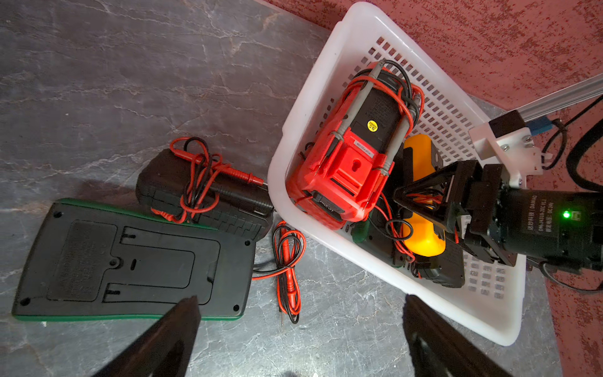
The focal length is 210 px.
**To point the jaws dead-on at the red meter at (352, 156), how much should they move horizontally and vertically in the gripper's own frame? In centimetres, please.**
Shift 5 centimetres right and 2 centimetres up.

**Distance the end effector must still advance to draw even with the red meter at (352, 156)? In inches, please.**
About 5 inches.

